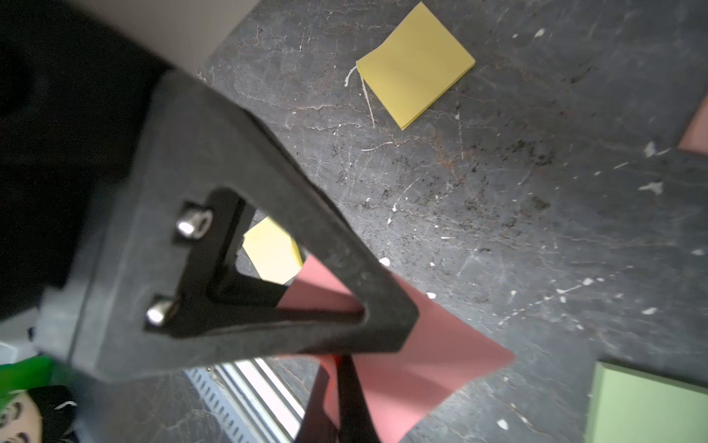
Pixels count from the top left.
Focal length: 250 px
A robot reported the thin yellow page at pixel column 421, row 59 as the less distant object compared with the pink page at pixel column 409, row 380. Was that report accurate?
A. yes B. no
B.
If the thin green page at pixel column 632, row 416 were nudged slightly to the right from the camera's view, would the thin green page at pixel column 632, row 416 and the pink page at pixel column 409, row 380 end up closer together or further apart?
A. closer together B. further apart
B.
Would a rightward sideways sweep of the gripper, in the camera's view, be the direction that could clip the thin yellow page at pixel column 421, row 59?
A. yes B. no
A.
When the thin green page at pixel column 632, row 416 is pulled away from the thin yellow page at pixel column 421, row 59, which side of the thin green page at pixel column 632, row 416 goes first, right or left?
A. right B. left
A.
